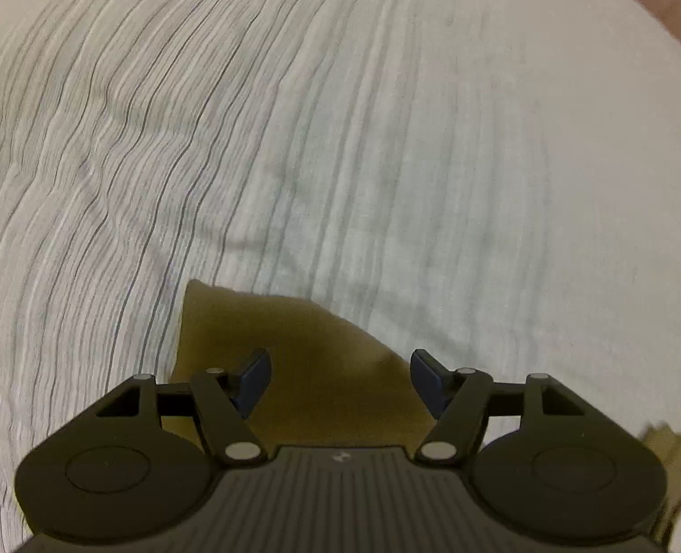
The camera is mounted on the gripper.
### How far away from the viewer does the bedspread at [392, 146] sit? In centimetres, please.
19.0 cm.

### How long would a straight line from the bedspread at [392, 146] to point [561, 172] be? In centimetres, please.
14.6 cm.

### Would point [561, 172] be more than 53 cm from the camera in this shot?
No.

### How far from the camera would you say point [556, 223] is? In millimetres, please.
205 mm.

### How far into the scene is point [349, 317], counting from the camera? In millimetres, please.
173 mm.

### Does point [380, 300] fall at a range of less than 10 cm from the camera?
No.

